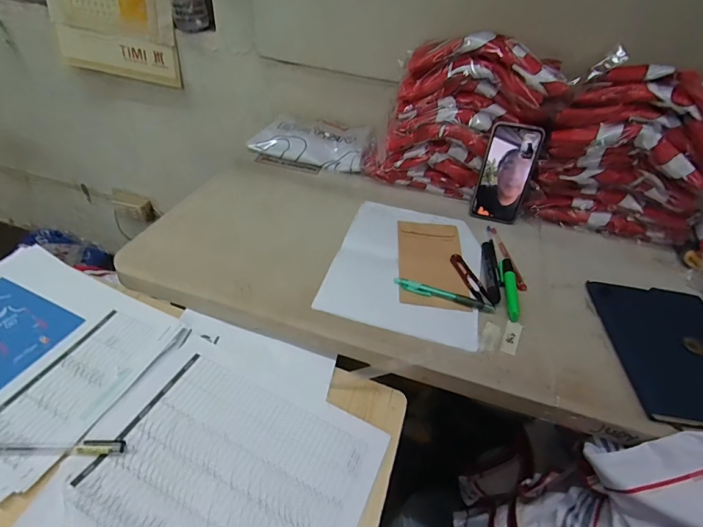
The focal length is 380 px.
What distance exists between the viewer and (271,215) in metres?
0.677

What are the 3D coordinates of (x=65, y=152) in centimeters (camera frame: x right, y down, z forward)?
(-98.6, -38.2, 132.7)

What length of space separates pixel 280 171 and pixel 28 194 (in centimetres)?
140.3

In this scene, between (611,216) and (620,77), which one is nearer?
(620,77)

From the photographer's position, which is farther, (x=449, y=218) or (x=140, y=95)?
(x=140, y=95)

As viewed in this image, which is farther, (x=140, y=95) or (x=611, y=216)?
(x=140, y=95)

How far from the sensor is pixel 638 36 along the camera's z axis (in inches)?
35.09

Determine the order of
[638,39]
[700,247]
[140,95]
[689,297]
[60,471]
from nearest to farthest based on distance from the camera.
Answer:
[60,471], [689,297], [700,247], [638,39], [140,95]

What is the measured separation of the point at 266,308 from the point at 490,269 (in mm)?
332

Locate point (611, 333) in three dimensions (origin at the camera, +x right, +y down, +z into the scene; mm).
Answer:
(346, 93, 512)

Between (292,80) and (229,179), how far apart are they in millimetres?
334

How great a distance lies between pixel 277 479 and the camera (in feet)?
1.297

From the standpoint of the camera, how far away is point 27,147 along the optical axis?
1389 millimetres

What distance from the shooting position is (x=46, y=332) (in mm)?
473

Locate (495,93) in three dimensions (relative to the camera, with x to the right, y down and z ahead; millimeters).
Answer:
(230, -272, 615)

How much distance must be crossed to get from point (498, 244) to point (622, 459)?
34.1 centimetres

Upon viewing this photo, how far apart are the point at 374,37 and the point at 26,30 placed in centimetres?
97.5

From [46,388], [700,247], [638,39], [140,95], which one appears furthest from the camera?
[140,95]

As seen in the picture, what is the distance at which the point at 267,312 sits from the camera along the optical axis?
498 mm

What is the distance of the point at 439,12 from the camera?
79.1cm

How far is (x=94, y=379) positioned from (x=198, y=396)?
0.118m

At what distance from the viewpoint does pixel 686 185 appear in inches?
23.34

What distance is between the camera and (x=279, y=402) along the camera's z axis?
45.2 cm
